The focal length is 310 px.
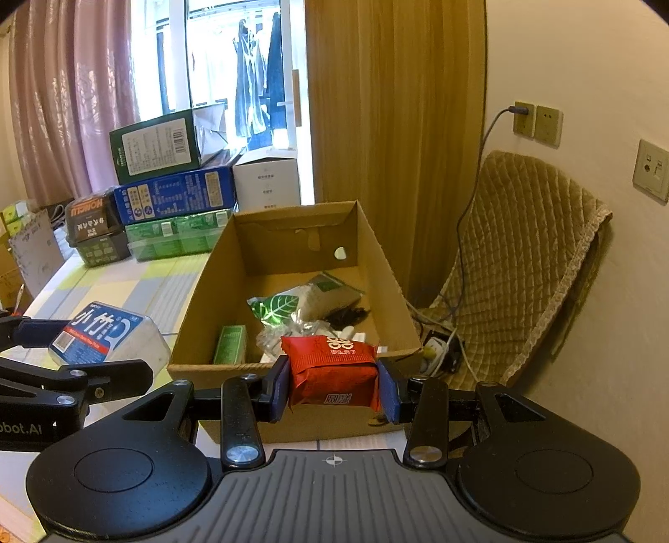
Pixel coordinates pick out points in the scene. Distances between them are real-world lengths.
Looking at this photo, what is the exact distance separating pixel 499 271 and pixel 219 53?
84.51 inches

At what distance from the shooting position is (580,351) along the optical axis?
1.677 ft

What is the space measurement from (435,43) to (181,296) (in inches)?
33.23

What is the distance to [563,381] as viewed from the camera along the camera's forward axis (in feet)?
1.85

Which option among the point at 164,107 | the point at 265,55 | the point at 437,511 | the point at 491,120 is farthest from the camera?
the point at 265,55

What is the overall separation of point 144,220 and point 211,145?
0.719ft

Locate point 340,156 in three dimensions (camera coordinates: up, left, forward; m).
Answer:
(0.338, -0.016, 0.750)

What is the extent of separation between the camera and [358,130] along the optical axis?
716mm

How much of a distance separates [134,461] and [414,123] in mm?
858

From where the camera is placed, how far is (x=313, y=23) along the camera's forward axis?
1.756ft

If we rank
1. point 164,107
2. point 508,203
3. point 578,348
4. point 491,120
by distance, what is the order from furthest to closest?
point 164,107 > point 491,120 > point 508,203 > point 578,348

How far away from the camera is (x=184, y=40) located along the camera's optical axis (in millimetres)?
1138

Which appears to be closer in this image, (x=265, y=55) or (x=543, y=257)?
(x=543, y=257)

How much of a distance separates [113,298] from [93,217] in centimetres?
21.3

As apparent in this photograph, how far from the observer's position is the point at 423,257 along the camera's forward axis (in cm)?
97.9

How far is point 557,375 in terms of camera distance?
588mm

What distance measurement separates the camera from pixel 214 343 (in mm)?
344

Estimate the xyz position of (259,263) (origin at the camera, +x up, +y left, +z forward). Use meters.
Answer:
(0.044, 0.132, 0.537)

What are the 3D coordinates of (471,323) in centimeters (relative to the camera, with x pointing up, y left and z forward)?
(-9.7, -38.5, 81.9)

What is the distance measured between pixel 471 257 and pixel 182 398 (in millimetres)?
844

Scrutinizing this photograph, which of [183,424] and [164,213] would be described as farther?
[164,213]

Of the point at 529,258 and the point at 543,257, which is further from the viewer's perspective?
the point at 529,258

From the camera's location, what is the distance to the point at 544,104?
0.49 m
